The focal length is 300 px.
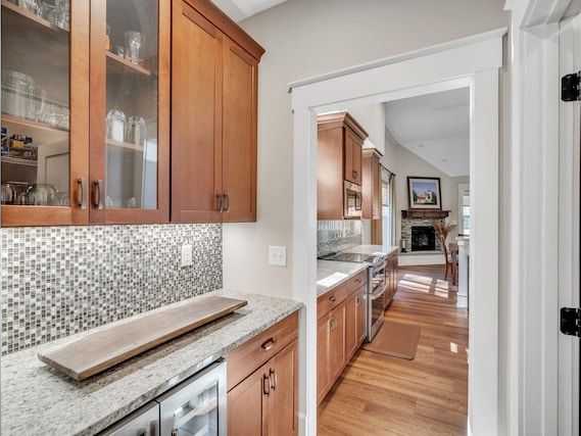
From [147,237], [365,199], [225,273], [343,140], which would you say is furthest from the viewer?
[365,199]

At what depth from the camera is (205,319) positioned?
1.37m

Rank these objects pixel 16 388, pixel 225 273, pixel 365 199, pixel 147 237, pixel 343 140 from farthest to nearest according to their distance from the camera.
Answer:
pixel 365 199, pixel 343 140, pixel 225 273, pixel 147 237, pixel 16 388

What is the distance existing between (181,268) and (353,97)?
55.0 inches

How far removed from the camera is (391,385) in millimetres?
2570

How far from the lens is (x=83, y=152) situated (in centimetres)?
104

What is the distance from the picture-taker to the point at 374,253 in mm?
4093

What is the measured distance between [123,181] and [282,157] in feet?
3.05

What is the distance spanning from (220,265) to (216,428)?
1.05 metres

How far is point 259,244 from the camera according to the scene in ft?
6.33

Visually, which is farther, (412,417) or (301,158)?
(412,417)

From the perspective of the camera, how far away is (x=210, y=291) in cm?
200

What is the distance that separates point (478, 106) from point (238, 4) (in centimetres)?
151

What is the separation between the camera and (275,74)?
1885mm

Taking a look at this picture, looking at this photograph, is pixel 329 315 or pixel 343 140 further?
pixel 343 140

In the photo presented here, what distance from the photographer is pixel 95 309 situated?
136 cm

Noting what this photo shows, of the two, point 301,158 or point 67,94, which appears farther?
point 301,158

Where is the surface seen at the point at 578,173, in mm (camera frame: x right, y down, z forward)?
(1009, -158, 1060)

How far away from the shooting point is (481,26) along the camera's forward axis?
1.36m

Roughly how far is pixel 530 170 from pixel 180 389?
147 cm

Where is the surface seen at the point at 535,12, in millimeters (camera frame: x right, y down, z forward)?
(854, -716, 1052)

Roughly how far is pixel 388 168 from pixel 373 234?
2.01m

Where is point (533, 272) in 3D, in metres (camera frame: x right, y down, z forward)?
(0.90, 0.20, 1.11)
